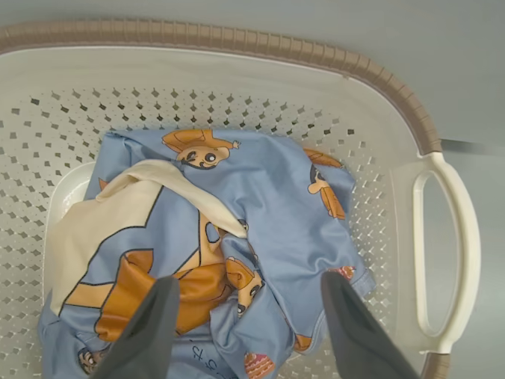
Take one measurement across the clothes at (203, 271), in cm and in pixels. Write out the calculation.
Physical span ≈ 22.2 cm
Edge pixels: (47, 258), (373, 287)
Span in the image = √((373 − 47)² + (287 − 258)²) = 327 px
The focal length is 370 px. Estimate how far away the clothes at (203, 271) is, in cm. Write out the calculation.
Depth = focal length × physical span ÷ span in the image = 370 × 22.2 ÷ 327 = 25.1 cm
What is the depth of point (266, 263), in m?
0.25
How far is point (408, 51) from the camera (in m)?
0.21
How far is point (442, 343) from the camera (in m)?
0.19
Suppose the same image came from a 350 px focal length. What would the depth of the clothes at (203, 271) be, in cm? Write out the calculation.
Depth = focal length × physical span ÷ span in the image = 350 × 22.2 ÷ 327 = 23.8 cm
